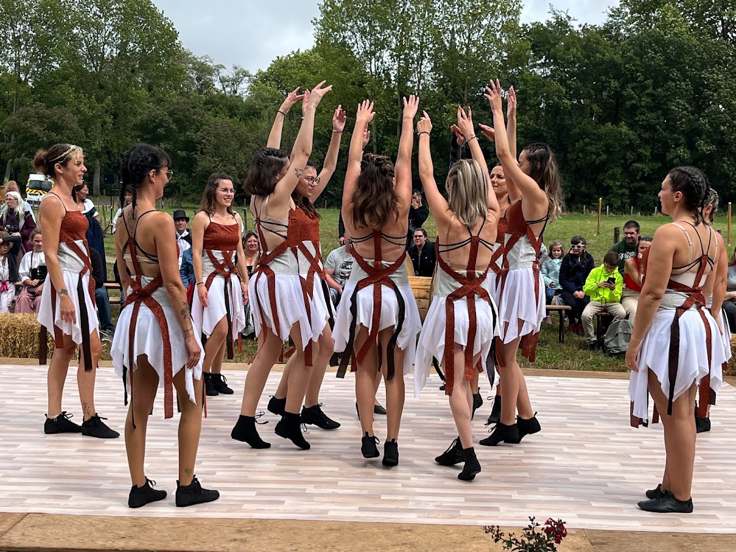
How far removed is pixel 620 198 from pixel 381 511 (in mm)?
43083

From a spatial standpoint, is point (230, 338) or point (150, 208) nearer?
point (150, 208)

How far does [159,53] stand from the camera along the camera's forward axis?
51219 mm

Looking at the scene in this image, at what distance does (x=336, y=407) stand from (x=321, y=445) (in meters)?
1.10

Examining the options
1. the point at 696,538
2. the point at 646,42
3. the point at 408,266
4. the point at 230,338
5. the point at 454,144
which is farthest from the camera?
the point at 646,42

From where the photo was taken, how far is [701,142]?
140 feet

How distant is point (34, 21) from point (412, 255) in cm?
4402

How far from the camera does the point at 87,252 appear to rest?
229 inches

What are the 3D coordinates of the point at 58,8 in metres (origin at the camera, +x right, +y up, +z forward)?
(-17.19, 14.87, 48.00)

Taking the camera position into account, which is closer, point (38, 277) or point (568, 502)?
point (568, 502)

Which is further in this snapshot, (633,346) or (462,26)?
(462,26)

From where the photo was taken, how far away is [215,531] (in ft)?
13.1

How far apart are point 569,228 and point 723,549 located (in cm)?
2500

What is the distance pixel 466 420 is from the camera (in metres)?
4.93

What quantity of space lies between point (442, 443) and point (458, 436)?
162mm

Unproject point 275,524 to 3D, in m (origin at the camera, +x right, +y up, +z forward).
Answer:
(-0.43, -1.17, 4.07)

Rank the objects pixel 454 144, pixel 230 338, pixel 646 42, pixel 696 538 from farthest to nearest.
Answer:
pixel 646 42
pixel 230 338
pixel 454 144
pixel 696 538

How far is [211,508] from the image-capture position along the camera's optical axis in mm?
4344

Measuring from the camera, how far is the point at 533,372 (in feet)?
26.8

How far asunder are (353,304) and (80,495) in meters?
1.85

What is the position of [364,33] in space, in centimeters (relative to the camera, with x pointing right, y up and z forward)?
(-17, 1265, 4512)

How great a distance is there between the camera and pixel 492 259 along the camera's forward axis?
5.95 metres

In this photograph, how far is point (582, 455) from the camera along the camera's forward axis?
5.52 m
